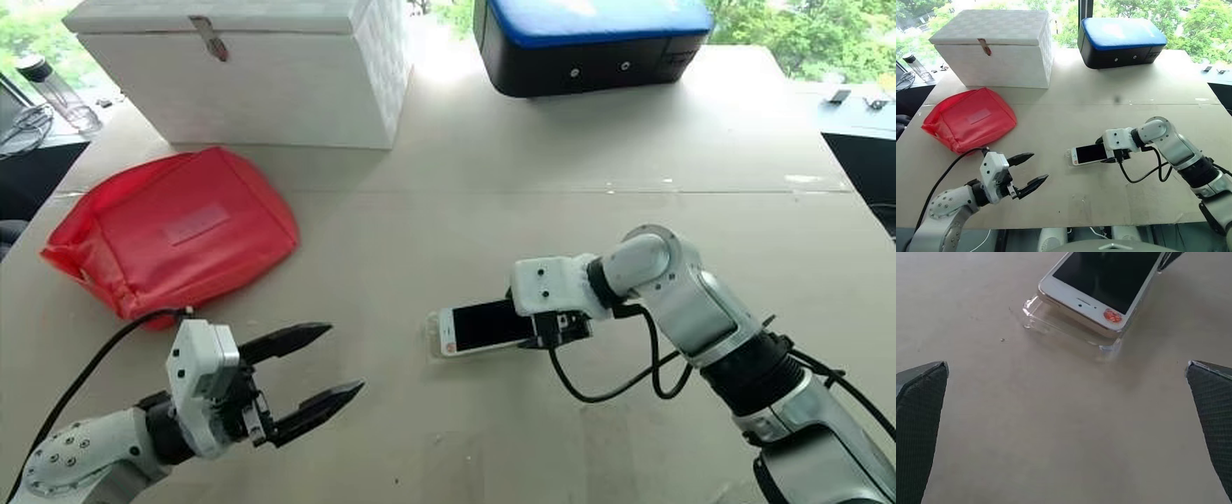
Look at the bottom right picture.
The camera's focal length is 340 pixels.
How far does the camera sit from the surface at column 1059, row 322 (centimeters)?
20.0 cm
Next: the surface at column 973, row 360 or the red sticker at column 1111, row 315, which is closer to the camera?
the surface at column 973, row 360
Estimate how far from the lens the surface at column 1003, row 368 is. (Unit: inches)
6.7 in
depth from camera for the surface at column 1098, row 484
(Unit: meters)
0.142 m
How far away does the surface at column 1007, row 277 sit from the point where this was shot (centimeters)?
21.5 cm
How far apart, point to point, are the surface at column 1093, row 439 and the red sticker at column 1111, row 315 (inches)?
3.2 in
